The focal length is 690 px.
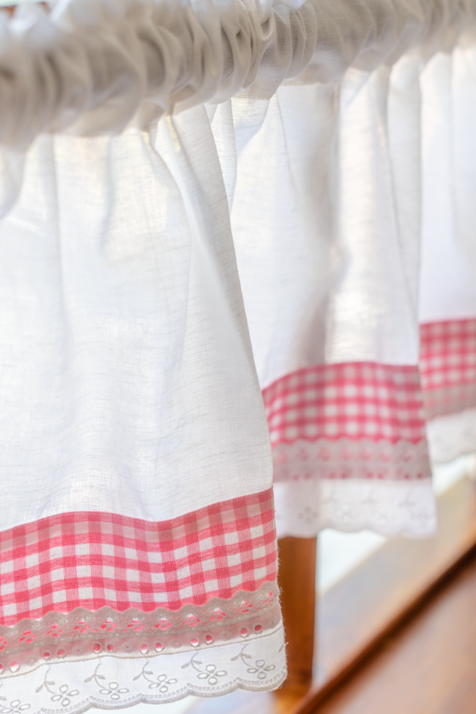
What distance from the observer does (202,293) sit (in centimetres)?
51

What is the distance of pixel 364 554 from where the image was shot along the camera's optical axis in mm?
1183

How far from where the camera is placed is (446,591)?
1.12 metres

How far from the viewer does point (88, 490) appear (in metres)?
0.53

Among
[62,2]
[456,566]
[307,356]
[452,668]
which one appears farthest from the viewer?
[456,566]

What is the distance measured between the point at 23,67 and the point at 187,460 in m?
0.30

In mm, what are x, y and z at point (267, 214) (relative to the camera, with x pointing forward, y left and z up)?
(612, -26, 126)

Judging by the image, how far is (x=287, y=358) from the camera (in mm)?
687

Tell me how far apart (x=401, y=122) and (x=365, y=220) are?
10cm

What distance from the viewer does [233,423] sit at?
53 cm

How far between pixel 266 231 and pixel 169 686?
1.27 feet

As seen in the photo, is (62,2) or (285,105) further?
(285,105)

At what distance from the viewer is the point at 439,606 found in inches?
42.9

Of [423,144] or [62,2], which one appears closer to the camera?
[62,2]

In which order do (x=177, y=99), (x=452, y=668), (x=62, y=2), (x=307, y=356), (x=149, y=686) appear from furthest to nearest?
(x=452, y=668), (x=307, y=356), (x=149, y=686), (x=177, y=99), (x=62, y=2)

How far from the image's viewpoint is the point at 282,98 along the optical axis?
59 cm

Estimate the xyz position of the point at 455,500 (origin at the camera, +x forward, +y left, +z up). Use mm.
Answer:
(1308, -412, -271)

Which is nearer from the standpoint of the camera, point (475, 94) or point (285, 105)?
point (285, 105)

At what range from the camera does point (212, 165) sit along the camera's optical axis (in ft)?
1.60

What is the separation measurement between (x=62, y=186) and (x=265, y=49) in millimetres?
174

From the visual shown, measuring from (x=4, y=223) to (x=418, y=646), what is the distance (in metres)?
0.87

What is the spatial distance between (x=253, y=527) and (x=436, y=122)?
0.47m

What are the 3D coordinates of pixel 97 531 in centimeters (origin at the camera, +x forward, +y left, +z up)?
(54, 11, -13)
